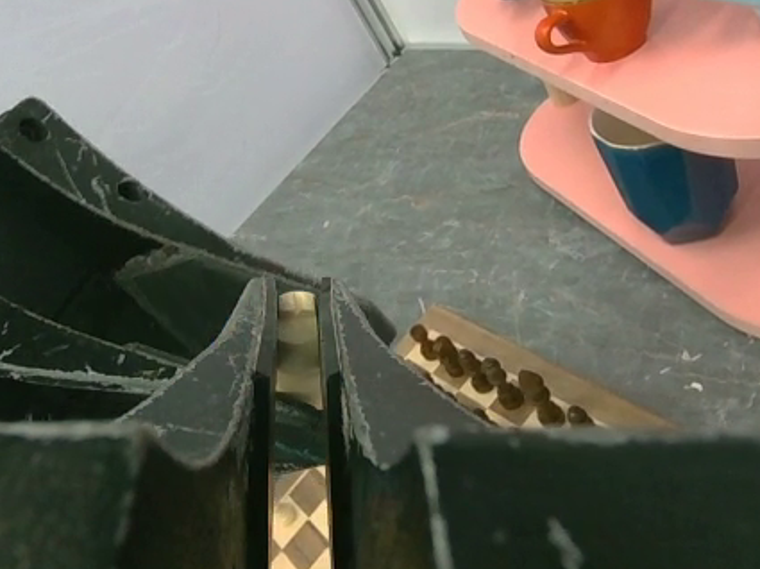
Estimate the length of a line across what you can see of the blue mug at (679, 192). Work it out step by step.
Real span ≈ 9.1 cm
Opposite edges: (606, 165), (729, 211)
Span in the image = √((729 − 606)² + (211 − 165)²) = 131 px
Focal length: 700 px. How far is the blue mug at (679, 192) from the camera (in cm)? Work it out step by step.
Distance = focal length × real span ÷ span in the image = 700 × 9.1 ÷ 131 = 48.6 cm
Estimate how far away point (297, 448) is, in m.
0.15
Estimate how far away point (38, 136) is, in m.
0.20
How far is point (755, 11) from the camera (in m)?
0.40
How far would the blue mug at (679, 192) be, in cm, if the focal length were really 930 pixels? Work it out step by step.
Distance = focal length × real span ÷ span in the image = 930 × 9.1 ÷ 131 = 64.6 cm
